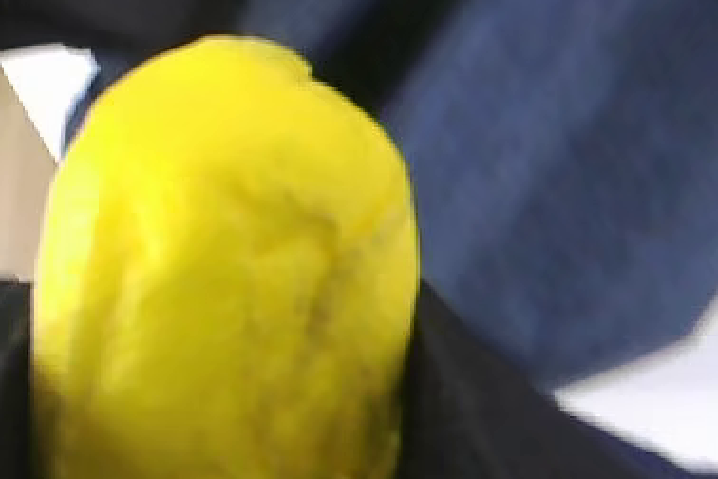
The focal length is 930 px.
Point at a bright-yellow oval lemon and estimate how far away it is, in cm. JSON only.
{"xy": [221, 325], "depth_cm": 9.9}
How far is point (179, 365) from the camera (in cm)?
9.9
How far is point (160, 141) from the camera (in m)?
0.100
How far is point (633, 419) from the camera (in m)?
0.339
